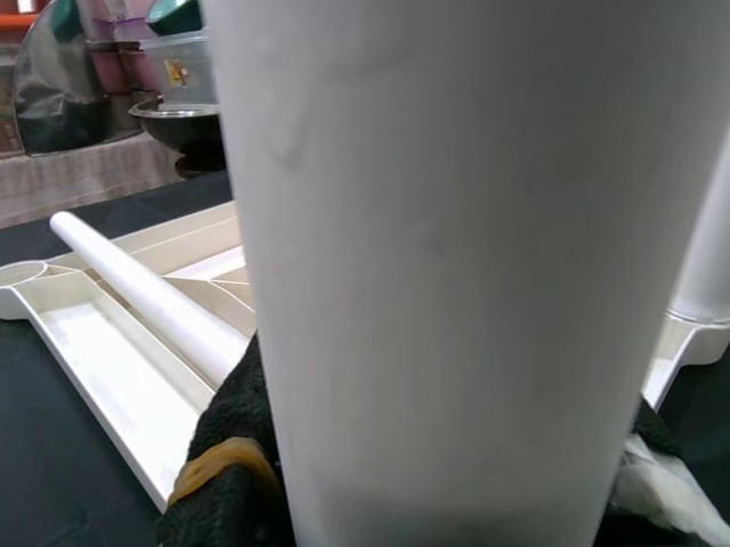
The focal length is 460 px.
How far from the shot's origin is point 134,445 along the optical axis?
0.809 ft

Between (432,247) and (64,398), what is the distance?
0.360m

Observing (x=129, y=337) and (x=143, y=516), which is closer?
(x=143, y=516)

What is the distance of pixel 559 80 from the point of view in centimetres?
4.3

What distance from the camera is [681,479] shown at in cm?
6.2

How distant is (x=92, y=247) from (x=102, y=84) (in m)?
0.895

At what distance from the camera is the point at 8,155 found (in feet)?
3.245

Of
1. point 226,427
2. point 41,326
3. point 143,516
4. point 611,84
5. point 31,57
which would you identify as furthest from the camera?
point 31,57

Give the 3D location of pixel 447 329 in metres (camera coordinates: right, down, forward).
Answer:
(0.009, 0.007, 0.051)

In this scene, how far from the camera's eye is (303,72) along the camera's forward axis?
46 millimetres

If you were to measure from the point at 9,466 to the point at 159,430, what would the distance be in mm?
99

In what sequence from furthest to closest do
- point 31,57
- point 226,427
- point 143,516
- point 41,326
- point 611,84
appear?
1. point 31,57
2. point 41,326
3. point 143,516
4. point 226,427
5. point 611,84

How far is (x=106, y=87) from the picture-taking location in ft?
3.597

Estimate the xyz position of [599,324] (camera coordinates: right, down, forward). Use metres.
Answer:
(0.026, 0.006, 0.052)

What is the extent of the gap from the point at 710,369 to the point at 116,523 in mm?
379

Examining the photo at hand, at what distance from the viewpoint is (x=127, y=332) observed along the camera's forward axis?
35.2cm

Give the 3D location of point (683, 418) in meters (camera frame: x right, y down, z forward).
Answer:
(0.192, 0.091, 0.276)

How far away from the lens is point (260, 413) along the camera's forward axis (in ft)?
0.231

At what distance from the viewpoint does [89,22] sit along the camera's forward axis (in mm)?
1040

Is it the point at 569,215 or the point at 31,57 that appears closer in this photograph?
the point at 569,215

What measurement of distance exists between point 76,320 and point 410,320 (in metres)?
0.405

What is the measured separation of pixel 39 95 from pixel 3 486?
1.025m

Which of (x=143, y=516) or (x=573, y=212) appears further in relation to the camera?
(x=143, y=516)
